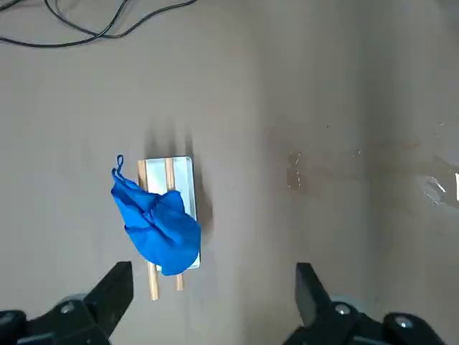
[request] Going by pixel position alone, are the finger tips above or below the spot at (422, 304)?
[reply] The finger tips appear above the spot at (422, 304) in the image.
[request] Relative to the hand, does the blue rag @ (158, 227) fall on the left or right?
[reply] To line up with the blue rag @ (158, 227), the gripper must shift left.
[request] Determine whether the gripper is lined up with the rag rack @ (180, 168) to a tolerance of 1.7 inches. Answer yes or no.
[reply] no
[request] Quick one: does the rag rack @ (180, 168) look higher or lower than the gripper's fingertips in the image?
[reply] In the image, the rag rack @ (180, 168) appears higher than the gripper's fingertips.
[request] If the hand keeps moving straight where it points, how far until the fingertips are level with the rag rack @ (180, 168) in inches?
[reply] Only counting the approach direction, the rag rack @ (180, 168) is forward of the fingertip plane by 17 inches.
